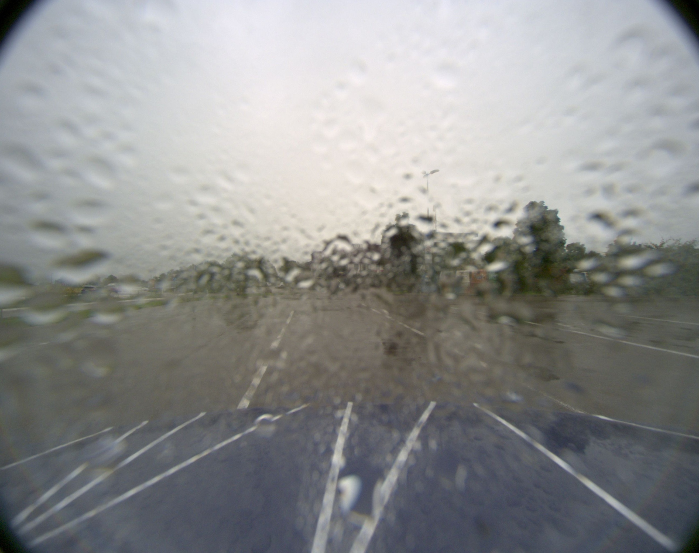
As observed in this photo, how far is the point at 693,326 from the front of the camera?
6.78 m

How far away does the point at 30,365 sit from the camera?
488 cm

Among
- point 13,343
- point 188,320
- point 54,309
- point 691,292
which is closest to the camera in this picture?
point 13,343

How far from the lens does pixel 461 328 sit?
7.49m

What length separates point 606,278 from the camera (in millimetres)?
14246

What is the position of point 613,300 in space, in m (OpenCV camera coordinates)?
(15.07, 1.23, 14.10)

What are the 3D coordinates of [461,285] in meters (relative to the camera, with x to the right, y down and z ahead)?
(8.00, 0.46, 17.81)

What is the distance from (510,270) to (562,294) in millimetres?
3839

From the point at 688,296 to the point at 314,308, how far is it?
19.2 m

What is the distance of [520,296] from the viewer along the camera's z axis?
14984mm

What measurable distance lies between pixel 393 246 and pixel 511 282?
10.3 meters

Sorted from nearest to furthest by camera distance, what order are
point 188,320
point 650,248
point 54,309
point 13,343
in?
point 13,343, point 188,320, point 650,248, point 54,309

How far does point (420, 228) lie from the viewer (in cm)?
2067

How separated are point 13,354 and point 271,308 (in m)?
8.73

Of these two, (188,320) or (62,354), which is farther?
(188,320)

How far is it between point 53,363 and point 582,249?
176 feet

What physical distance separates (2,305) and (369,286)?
1727 inches

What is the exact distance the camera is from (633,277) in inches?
534

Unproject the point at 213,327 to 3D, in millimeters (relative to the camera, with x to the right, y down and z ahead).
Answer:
(-4740, 1667, 8486)

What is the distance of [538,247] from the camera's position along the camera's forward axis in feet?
59.0

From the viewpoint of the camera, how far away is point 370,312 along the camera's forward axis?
454 inches

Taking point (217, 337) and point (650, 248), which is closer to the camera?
point (217, 337)

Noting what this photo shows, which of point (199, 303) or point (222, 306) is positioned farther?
point (199, 303)
